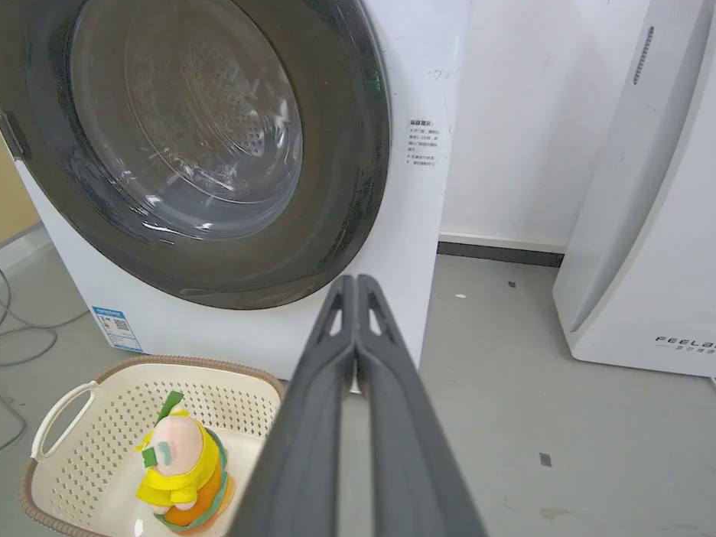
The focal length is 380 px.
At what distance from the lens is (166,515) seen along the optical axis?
1.512 feet

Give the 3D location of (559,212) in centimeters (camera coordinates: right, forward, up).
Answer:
(48.1, 90.6, 13.5)

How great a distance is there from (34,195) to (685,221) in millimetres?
941

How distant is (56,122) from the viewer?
443 mm

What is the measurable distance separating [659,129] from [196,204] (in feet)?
2.117

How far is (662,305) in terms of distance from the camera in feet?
2.001

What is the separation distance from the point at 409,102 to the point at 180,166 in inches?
12.96

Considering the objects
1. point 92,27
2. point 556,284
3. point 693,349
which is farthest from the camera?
point 556,284

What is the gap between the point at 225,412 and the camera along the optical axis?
1.961ft

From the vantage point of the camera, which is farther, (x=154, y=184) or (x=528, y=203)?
(x=528, y=203)

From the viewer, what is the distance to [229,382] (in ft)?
1.863

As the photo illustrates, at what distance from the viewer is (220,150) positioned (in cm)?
48.3

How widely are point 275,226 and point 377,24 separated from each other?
0.244m

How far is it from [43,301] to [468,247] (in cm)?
109.5

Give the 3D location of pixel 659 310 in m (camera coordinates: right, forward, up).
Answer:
(0.494, 0.619, -0.070)

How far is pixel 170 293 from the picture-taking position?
542 millimetres

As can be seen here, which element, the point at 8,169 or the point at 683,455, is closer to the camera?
the point at 683,455

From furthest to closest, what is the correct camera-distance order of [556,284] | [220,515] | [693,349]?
1. [556,284]
2. [693,349]
3. [220,515]

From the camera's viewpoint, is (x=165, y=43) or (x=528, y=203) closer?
(x=165, y=43)

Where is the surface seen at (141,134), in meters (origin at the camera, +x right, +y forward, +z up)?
(-0.287, 0.483, 0.178)

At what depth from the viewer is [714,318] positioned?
0.601 m

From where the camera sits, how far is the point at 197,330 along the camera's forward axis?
2.093 feet

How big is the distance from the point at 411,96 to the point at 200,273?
356 mm
